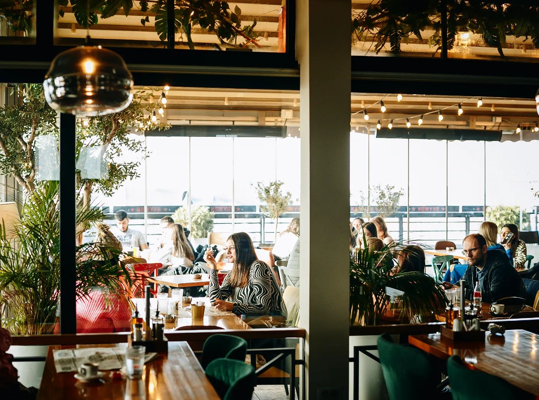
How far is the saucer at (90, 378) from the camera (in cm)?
238.9
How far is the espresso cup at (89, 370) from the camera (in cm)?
240.8
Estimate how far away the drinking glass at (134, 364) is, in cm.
249.6
